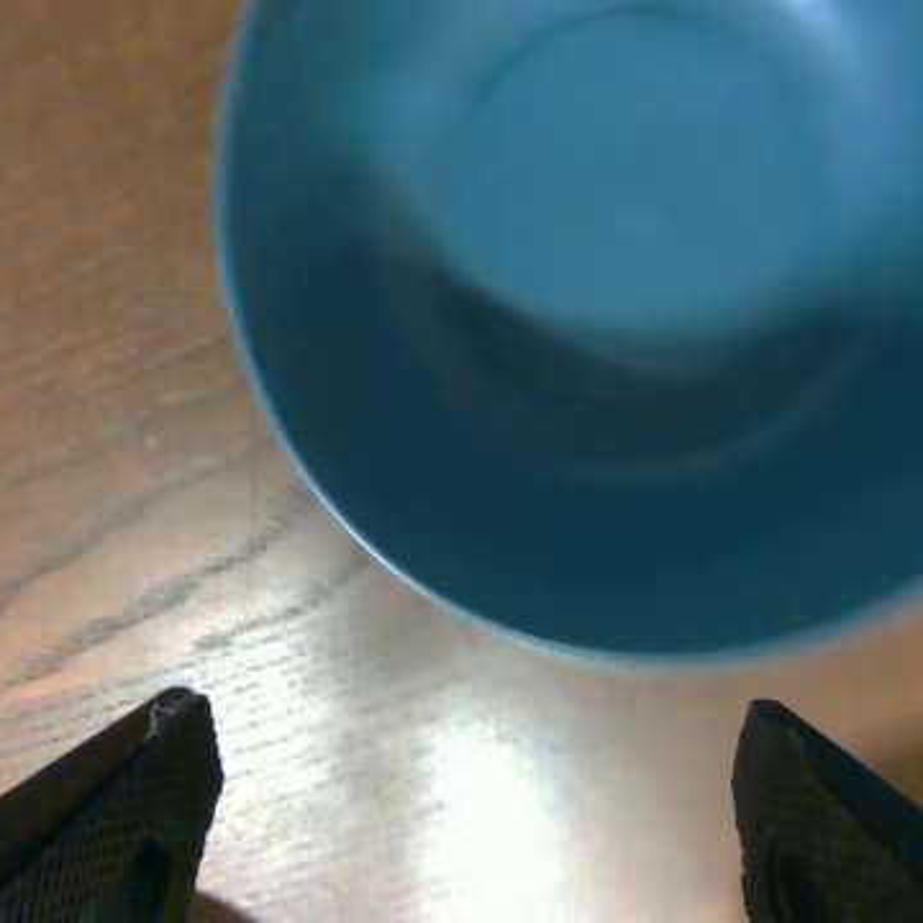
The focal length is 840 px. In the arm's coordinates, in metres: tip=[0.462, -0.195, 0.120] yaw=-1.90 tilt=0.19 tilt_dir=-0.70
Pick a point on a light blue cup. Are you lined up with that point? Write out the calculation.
Light blue cup: pixel (703, 267)
Where the gripper would land: (439, 537)
Error right in the picture ≈ 0.067 m
Error up in the picture ≈ 0.051 m
Picture right, in the arm's axes = (cos(yaw), sin(yaw)) = (cos(-1.90), sin(-1.90)) = (-0.323, -0.946)
Picture up, in the arm's axes = (-sin(yaw), cos(yaw)) = (0.946, -0.323)
Move = error right · picture right + error up · picture up = 0.067 · (-0.323, -0.946) + 0.051 · (0.946, -0.323) = (0.027, -0.080) m
Target = tip + move = (0.462, -0.195) + (0.027, -0.080) = (0.489, -0.275) m
Length of the move = √(0.027² + (-0.080)²) = 0.084 m
Lined up (within 0.02 m)? 0.084 ≥ 0.02, so no
